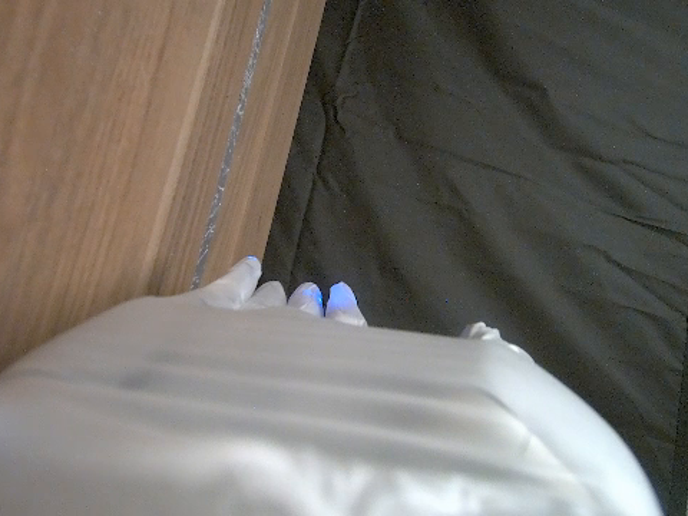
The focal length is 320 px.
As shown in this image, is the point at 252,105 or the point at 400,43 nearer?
the point at 252,105

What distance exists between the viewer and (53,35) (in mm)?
104

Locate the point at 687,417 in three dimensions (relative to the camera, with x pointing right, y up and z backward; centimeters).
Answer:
(60.7, -26.3, -58.5)

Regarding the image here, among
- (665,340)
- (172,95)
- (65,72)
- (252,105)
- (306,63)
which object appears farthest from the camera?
(665,340)

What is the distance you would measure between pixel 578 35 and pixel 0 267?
2.887ft

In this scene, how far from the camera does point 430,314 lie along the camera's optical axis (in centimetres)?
54.9

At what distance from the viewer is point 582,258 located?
597mm

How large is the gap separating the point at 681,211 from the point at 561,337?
336mm

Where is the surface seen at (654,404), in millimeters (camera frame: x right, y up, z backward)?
(547, -241, -581)

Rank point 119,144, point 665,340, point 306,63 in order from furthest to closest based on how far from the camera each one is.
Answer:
point 665,340, point 306,63, point 119,144

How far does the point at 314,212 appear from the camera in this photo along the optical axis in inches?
21.54

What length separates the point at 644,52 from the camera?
0.661 meters

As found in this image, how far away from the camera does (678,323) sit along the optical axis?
606 millimetres

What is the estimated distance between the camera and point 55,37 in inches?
4.13

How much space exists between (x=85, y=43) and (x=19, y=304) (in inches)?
3.61

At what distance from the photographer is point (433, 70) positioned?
606mm

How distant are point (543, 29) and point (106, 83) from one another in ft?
2.547

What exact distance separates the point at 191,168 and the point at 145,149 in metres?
0.054

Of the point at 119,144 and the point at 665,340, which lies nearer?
the point at 119,144

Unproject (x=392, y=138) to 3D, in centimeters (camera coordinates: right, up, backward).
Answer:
(8.4, 19.7, -58.1)

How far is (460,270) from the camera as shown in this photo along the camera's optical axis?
565mm

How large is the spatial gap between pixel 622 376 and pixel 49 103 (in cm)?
79.6

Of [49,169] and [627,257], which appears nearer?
[49,169]
